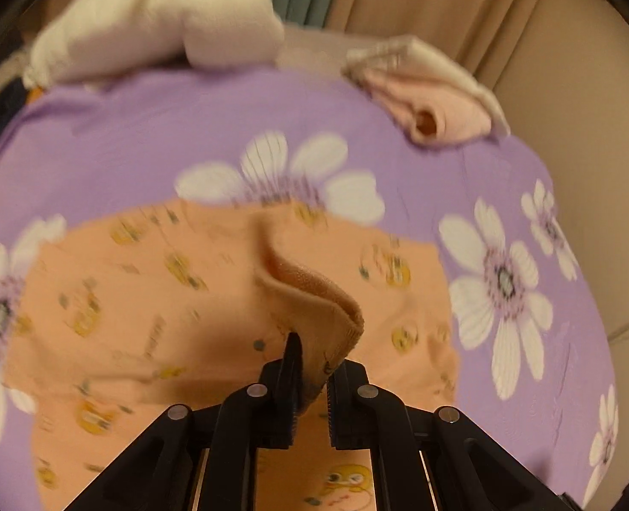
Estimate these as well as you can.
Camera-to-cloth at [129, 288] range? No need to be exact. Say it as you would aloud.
Sixteen centimetres
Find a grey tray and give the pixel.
Grey tray not found
